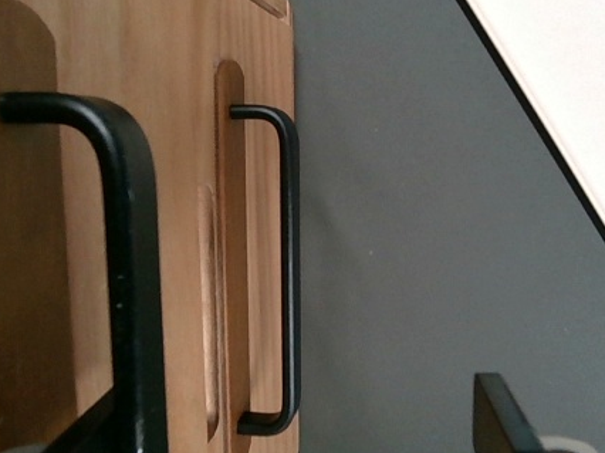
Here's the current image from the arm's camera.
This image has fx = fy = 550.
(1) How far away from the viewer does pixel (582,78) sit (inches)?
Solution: 13.4 in
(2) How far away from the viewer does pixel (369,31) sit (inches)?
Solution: 14.7 in
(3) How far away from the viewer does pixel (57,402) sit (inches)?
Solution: 5.9 in
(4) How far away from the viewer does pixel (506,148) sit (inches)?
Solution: 14.3 in
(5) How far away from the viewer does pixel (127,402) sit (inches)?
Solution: 5.2 in
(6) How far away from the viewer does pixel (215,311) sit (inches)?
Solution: 10.3 in
